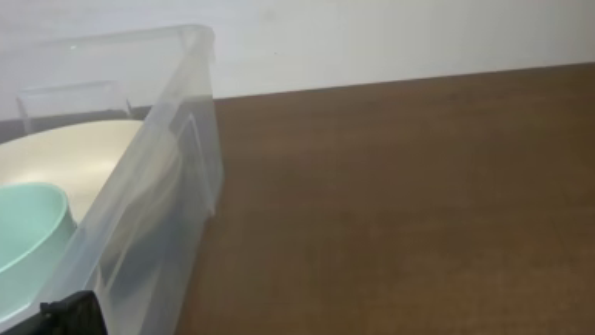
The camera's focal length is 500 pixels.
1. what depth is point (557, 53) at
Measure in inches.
22.5 in
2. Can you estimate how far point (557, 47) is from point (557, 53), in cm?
0.8 cm
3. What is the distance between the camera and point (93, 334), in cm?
9.9 cm
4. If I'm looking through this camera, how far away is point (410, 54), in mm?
591 mm
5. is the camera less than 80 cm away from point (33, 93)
yep
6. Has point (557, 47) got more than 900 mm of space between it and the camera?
nope
